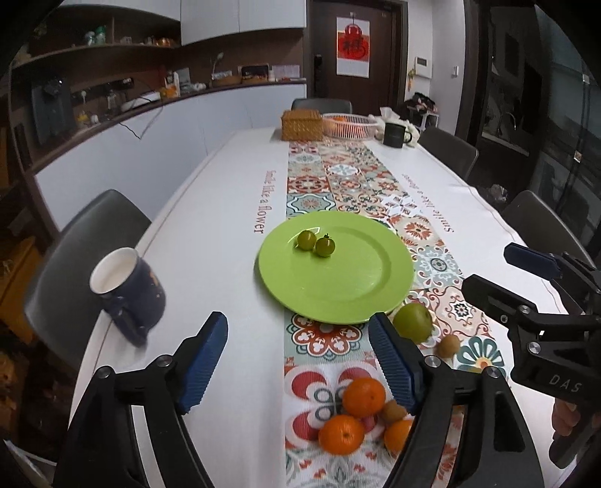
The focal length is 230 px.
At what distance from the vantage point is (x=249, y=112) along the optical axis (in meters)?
1.591

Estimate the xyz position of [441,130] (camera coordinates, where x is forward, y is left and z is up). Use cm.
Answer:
(73.6, -60.9, 53.2)

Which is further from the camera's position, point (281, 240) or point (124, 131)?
point (124, 131)

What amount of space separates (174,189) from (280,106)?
3.450ft

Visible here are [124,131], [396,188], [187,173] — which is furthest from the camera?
[187,173]

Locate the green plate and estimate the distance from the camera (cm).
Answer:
(360, 285), 29.5 cm

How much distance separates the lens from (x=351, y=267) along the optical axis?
1.047 ft

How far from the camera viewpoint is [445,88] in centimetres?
131.8

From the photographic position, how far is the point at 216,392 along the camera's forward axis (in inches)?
7.80

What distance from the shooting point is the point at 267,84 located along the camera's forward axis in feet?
4.750

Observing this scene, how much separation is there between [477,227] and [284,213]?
0.435 metres

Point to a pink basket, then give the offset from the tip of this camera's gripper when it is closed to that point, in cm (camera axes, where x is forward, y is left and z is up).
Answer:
(351, 126), offset (66.5, -21.2, 54.5)

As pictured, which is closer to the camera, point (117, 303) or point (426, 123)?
point (117, 303)

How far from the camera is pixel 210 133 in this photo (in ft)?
5.511

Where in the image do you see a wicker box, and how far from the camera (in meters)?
(302, 126), 0.767 meters

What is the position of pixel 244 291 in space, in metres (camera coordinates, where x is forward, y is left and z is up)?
(0.299, 0.071, -0.048)

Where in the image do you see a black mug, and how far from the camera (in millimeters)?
(394,134), 755 millimeters

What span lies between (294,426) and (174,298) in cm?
22.8

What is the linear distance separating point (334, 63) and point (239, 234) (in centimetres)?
222.9

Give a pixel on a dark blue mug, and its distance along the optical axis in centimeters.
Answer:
[127,289], 20.3 centimeters

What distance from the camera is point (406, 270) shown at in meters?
0.294

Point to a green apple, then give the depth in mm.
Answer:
(412,322), 210 mm

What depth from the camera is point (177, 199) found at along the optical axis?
0.499 metres
